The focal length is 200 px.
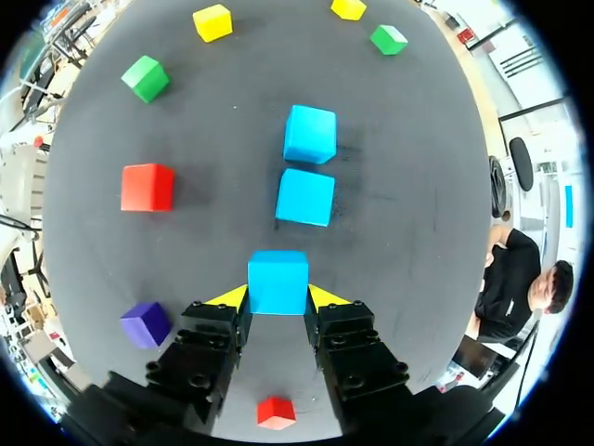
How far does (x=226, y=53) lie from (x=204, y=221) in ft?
0.512

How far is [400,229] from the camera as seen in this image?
0.150 meters

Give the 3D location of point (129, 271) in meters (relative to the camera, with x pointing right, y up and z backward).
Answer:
(-0.135, -0.048, -0.126)

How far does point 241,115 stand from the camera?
0.134 meters

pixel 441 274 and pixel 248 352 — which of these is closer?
pixel 248 352

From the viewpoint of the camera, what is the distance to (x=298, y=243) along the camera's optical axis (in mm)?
140

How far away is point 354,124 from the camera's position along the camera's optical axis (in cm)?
14.4

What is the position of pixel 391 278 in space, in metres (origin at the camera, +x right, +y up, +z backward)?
(0.095, -0.055, -0.150)

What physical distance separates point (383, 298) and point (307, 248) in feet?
0.293

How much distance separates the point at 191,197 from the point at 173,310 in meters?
0.096

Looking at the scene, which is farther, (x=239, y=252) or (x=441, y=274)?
(x=441, y=274)

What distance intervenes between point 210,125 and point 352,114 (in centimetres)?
11.6

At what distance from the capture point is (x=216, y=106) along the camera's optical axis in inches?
5.17

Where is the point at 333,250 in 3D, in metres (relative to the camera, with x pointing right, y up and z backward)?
(0.037, -0.026, -0.144)

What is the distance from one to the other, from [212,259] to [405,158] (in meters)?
0.184

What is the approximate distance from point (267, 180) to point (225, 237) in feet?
0.164

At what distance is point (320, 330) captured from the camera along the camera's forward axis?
0.066m

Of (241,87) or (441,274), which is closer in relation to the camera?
(241,87)

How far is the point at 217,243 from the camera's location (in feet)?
0.441

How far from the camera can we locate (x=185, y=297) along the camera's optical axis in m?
0.132

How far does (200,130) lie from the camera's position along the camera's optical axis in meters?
0.131
